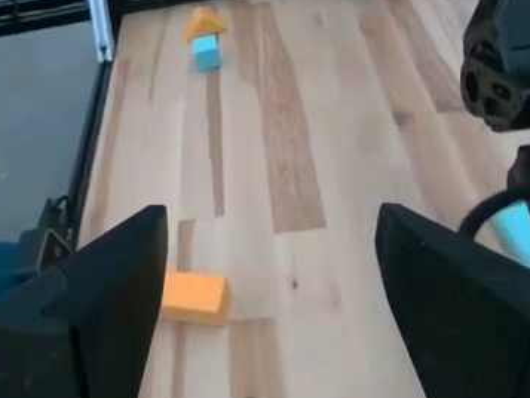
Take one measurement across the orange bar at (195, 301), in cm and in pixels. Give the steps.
Real size ≈ 3.8 cm
Endpoints: (193, 322), (199, 273)
Size in the image = √((199 - 193)² + (322 - 273)²) = 49 px
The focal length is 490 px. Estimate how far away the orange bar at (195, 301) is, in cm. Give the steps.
Depth = focal length · real size / size in the image = 490 · 3.8 / 49 = 38.0 cm
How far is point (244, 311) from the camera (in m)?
0.386
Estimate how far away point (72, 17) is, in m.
0.724
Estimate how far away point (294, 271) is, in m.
0.402
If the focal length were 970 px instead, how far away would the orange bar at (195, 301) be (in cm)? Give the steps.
Depth = focal length · real size / size in the image = 970 · 3.8 / 49 = 75.2 cm
